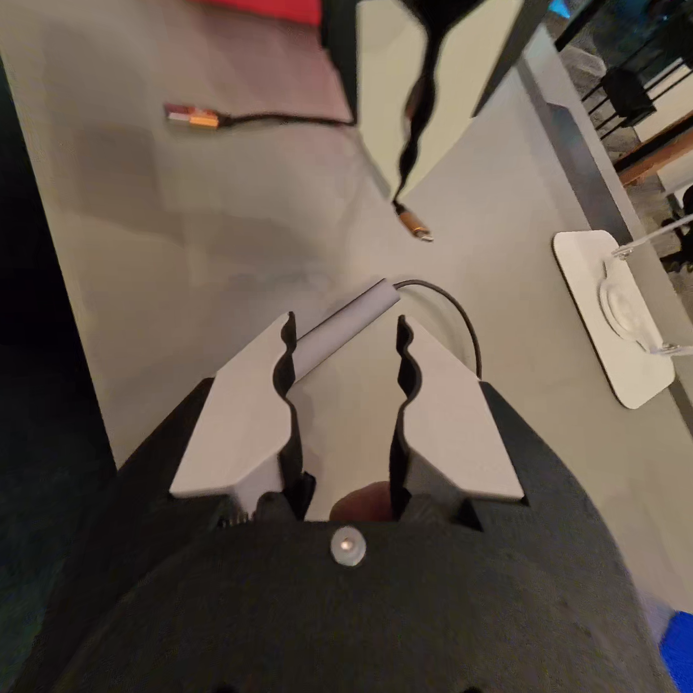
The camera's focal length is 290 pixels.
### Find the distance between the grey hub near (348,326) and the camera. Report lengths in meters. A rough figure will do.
0.20 m

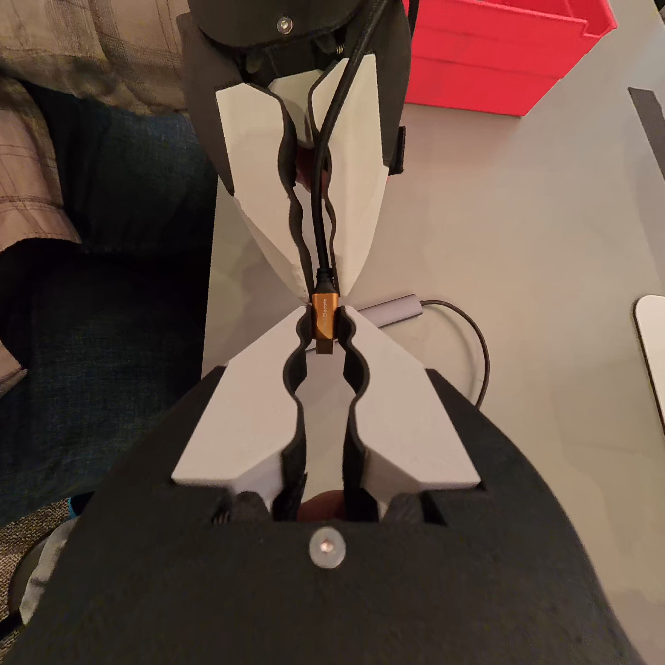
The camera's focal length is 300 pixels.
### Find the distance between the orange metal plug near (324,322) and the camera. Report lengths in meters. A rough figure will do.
0.14 m

